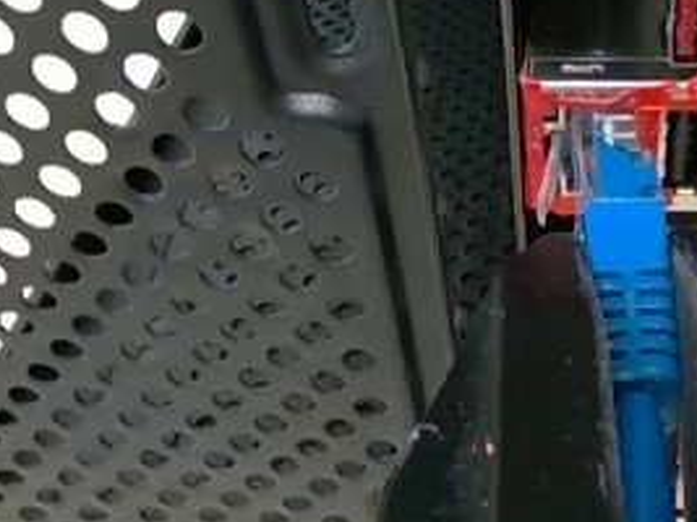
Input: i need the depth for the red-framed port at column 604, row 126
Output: It's roughly 11.8 cm from the lens.
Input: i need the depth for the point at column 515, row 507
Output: It's roughly 6.1 cm from the lens.
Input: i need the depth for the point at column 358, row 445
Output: It's roughly 16.2 cm from the lens.
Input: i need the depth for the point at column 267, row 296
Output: It's roughly 14.0 cm from the lens.
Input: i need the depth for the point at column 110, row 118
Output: It's roughly 12.0 cm from the lens.
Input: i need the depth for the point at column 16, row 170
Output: It's roughly 12.9 cm from the lens.
